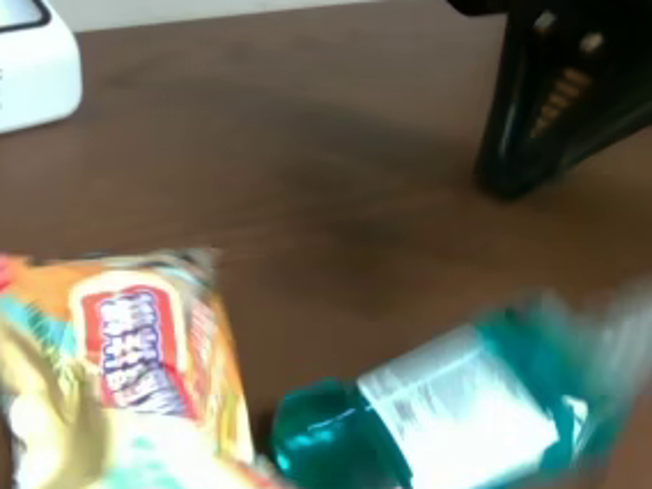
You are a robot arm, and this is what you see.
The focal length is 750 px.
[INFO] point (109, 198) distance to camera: 47 cm.
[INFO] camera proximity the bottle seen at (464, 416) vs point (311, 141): The bottle seen at (464, 416).
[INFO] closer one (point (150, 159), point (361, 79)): Point (150, 159).
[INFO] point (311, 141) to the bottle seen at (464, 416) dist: 34 cm.
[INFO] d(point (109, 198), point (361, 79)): 33 cm.
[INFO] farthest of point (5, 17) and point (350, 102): Point (350, 102).
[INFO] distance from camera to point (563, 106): 28 cm.
